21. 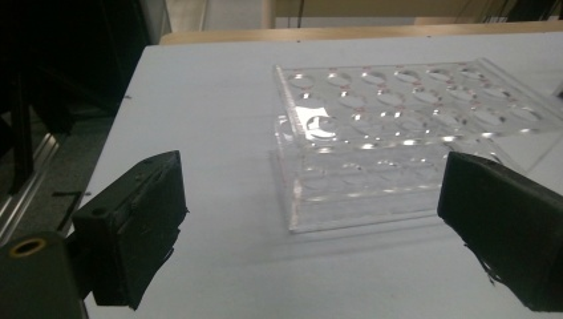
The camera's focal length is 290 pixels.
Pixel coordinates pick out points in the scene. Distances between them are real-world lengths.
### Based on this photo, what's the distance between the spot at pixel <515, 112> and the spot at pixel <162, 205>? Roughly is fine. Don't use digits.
nineteen centimetres

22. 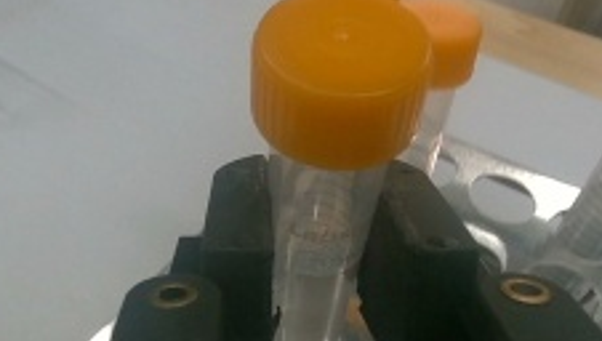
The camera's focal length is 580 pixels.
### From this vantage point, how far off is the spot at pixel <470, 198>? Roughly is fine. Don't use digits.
seventeen centimetres

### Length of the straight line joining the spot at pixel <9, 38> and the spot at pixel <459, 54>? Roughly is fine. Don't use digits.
thirty-one centimetres

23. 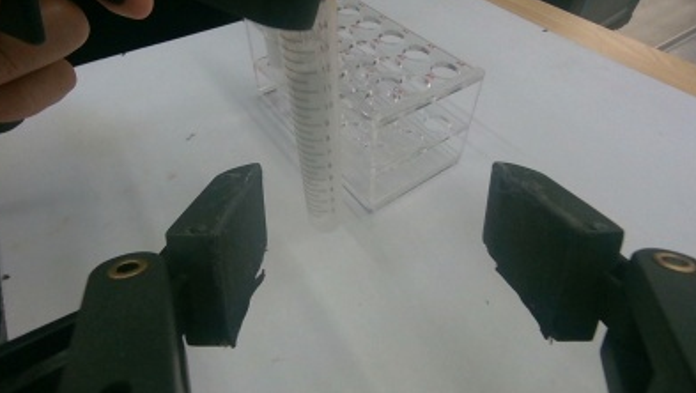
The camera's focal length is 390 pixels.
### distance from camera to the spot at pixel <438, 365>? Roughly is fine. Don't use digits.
eighteen centimetres

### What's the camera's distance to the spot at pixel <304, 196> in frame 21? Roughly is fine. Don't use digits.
seventeen centimetres

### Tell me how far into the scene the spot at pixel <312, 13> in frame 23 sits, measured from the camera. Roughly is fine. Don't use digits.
nine centimetres

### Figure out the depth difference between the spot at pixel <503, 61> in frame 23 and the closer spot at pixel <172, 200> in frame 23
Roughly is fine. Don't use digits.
eleven centimetres

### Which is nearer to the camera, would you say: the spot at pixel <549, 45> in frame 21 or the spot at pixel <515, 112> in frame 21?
the spot at pixel <515, 112> in frame 21

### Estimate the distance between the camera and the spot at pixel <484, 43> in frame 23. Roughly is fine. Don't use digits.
thirty-eight centimetres

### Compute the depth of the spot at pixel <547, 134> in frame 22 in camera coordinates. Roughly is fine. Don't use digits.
thirty centimetres

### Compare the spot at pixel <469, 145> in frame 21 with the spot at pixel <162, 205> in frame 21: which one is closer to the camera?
the spot at pixel <162, 205> in frame 21

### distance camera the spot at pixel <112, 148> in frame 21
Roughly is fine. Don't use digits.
twenty-three centimetres

